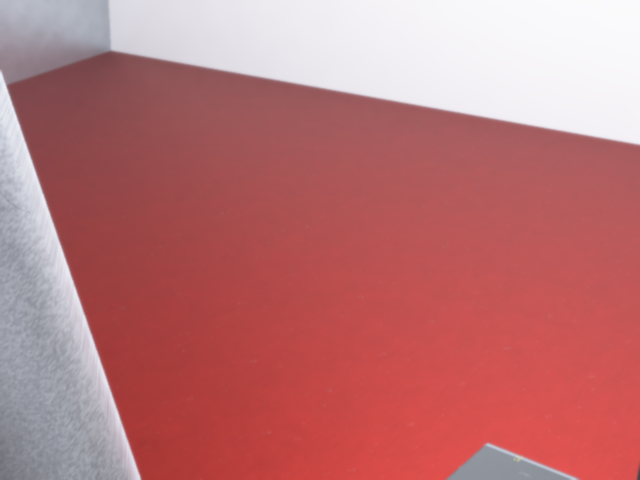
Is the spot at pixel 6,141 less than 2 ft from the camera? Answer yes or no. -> yes
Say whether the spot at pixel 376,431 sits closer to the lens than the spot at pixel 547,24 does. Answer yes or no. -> yes
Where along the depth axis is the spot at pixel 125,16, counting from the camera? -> 14.3 ft
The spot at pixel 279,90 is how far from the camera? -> 13.2 ft
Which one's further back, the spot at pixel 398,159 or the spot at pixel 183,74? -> the spot at pixel 183,74
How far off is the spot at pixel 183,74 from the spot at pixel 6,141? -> 13.0 ft
